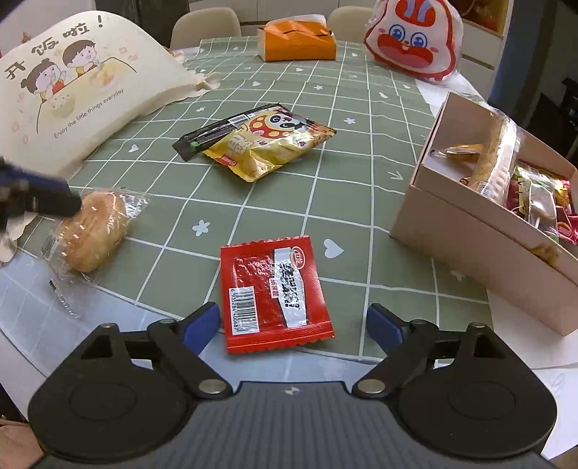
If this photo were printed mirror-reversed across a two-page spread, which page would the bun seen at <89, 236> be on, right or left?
Right.

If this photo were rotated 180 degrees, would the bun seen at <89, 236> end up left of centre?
No.

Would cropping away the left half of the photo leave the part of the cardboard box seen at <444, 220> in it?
Yes.

